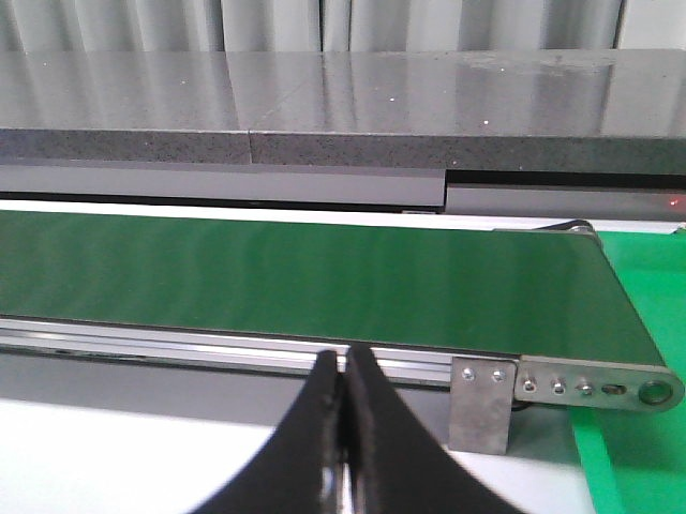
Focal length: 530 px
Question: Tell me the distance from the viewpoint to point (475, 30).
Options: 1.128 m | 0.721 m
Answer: 1.128 m

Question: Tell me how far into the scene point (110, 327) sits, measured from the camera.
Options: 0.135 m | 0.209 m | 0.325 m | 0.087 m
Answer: 0.325 m

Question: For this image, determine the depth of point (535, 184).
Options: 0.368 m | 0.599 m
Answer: 0.599 m

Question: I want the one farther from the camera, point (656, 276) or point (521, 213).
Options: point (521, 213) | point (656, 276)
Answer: point (521, 213)

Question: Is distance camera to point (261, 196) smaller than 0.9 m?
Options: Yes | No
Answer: Yes

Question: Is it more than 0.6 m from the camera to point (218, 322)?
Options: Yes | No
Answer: No

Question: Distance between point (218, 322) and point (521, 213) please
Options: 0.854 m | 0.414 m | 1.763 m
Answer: 0.414 m

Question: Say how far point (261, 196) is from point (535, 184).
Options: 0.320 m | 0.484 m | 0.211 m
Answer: 0.320 m

